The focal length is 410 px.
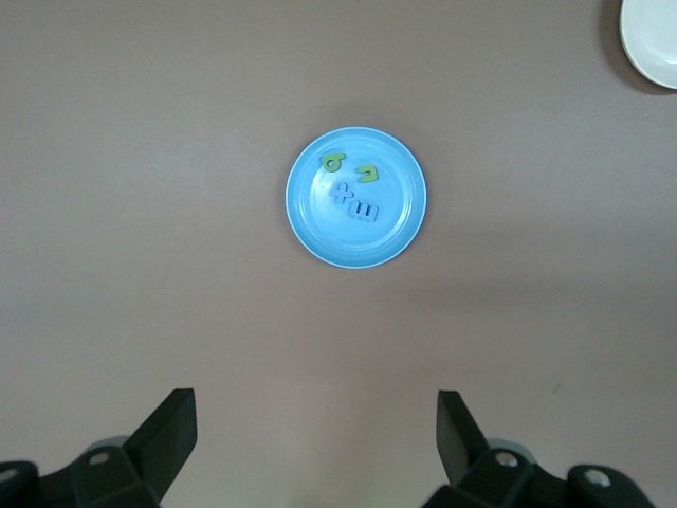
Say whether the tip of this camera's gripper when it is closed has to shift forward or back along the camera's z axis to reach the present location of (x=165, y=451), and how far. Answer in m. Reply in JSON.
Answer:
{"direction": "back", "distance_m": 0.038}

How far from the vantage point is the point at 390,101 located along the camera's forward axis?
581mm

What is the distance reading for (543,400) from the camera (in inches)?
25.66

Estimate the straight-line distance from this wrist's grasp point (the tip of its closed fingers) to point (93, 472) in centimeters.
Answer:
8.3

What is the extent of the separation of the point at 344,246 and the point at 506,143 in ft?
0.908

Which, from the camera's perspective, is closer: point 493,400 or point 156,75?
point 156,75

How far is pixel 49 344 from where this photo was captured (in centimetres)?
64.9

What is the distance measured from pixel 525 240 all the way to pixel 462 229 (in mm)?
96

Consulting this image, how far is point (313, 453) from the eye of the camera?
2.211 feet

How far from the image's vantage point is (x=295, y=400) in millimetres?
659

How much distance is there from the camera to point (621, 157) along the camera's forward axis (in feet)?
1.934

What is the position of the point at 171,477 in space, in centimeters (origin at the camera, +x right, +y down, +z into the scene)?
(-5.4, 7.0, 13.0)

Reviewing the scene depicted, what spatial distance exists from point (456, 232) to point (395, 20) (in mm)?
309

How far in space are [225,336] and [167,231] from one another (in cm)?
18.4

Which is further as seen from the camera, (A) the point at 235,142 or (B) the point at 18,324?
(B) the point at 18,324

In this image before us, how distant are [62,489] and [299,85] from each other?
0.567m

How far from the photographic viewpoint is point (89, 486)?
0.094 metres

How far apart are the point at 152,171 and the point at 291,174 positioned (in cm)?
21.0

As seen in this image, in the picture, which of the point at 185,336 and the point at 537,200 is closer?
the point at 537,200

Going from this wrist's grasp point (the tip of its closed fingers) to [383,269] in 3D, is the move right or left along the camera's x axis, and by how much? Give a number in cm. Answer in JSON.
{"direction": "right", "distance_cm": 7.3}

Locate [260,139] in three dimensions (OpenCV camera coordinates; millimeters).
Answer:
(-117, -173, 593)

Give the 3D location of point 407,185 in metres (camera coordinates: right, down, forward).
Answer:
(0.094, -0.104, 0.588)

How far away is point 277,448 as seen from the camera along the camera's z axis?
2.209 feet

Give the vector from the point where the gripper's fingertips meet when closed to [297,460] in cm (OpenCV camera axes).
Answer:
(-6.3, 27.3, 51.3)

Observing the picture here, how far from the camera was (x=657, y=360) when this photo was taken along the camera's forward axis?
63.8cm
